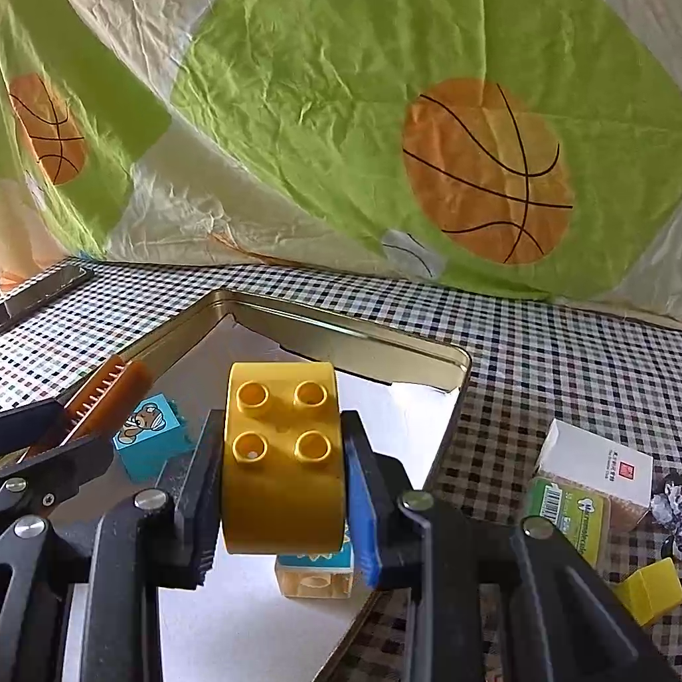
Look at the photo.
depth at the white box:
6.7 inches
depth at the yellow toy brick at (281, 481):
3.7 inches
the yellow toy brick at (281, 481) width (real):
1.2 inches
